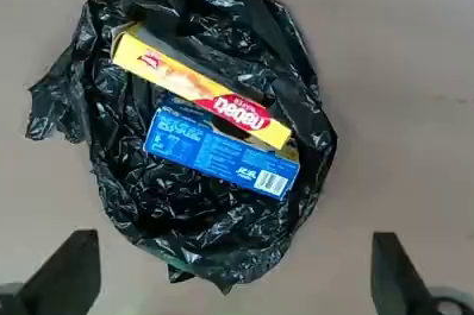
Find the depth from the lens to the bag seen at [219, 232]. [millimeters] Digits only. 571
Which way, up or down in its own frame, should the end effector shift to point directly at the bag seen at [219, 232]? down
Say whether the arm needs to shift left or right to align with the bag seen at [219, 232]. left
